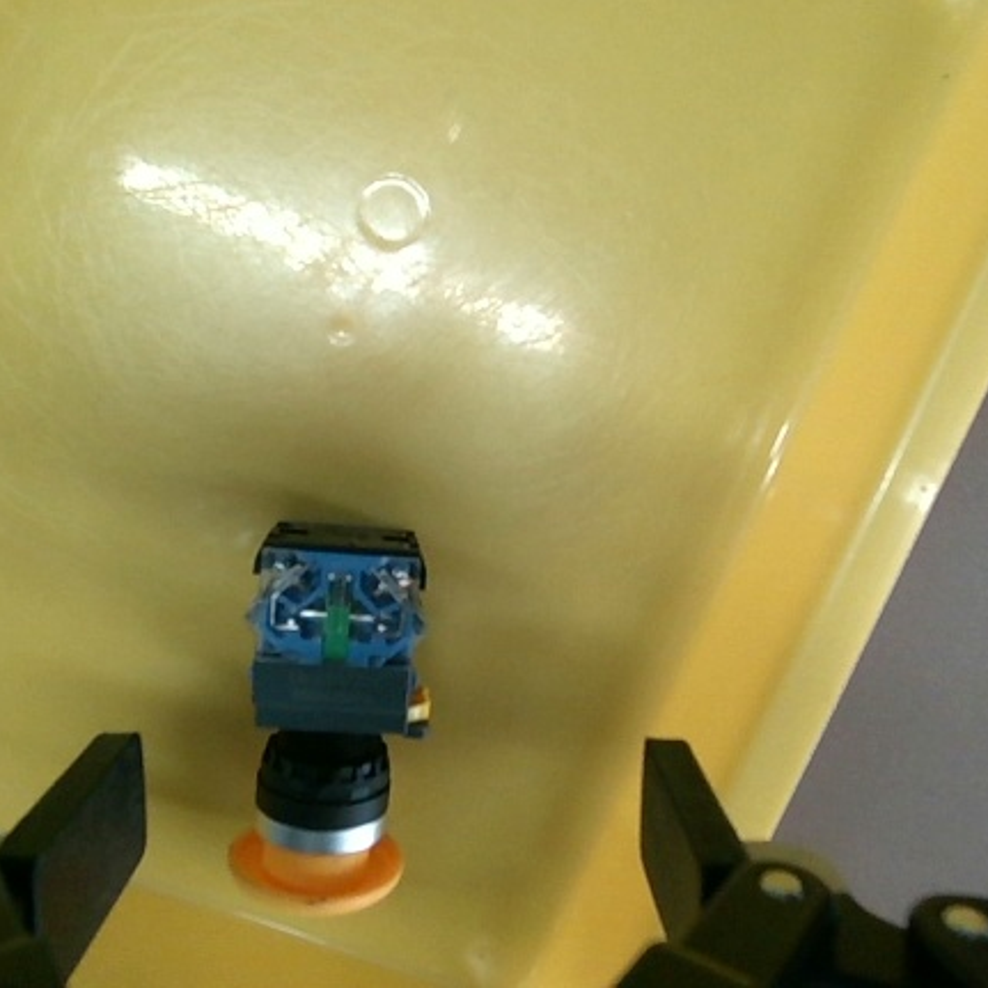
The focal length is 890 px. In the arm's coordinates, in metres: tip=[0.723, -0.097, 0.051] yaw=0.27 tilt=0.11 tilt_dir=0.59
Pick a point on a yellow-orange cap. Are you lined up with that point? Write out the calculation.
Yellow-orange cap: pixel (319, 872)
Where the gripper would land: (395, 715)
Offset right in the image ≈ -0.017 m
Offset up in the image ≈ -0.035 m
Image right, in the arm's axes = (cos(yaw), sin(yaw)) = (cos(0.27), sin(0.27)) = (0.964, 0.267)
Image up, in the arm's axes = (-sin(yaw), cos(yaw)) = (-0.267, 0.964)
Move = offset right · image right + offset up · image up = -0.017 · (0.964, 0.267) + (-0.035) · (-0.267, 0.964) = (-0.007, -0.038) m
Target = tip + move = (0.723, -0.097) + (-0.007, -0.038) = (0.716, -0.135) m
Length of the move = √((-0.007)² + (-0.038)²) = 0.039 m
Lined up (within 0.02 m)? 0.039 ≥ 0.02, so no
